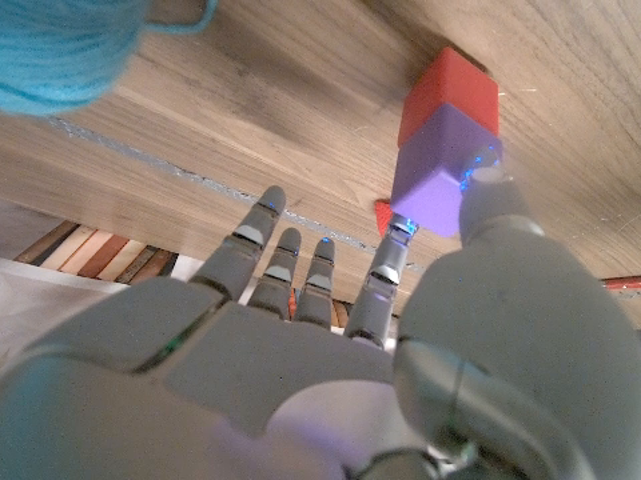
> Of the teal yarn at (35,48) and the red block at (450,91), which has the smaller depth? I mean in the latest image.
teal yarn
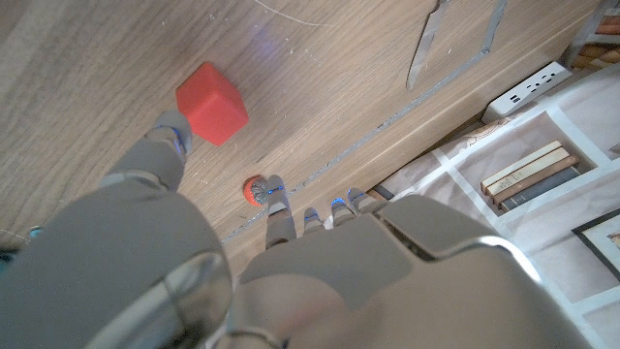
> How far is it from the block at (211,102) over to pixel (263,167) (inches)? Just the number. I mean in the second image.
6.5
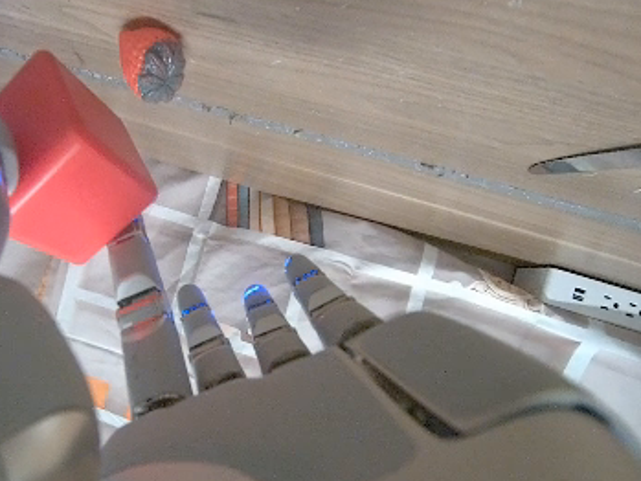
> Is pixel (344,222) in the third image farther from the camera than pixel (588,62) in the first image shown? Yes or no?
Yes.
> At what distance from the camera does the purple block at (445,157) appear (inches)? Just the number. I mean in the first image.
4.7
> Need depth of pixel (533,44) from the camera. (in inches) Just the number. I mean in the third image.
8.6
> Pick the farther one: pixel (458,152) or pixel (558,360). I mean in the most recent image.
pixel (558,360)
